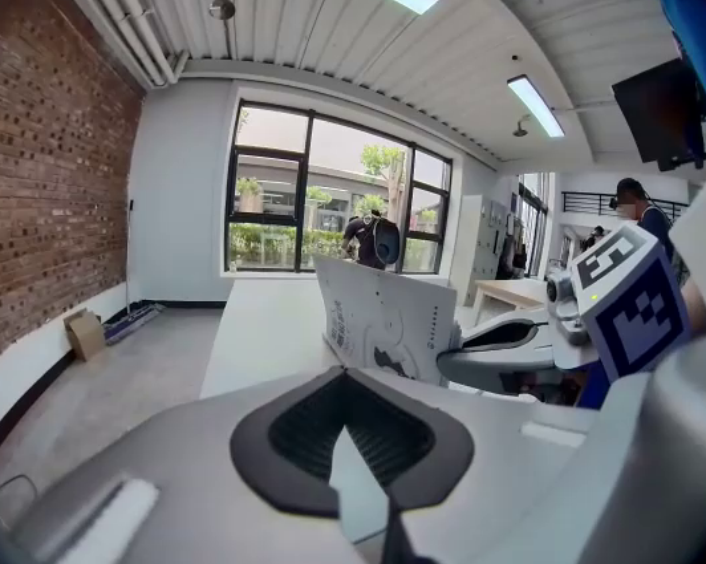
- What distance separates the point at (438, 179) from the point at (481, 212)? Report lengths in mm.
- 992 millimeters
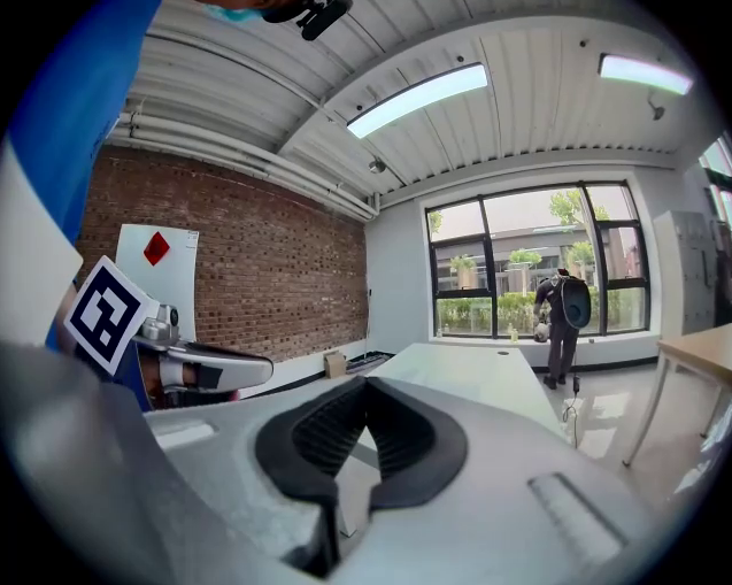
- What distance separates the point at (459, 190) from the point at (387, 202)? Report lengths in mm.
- 1219 millimeters
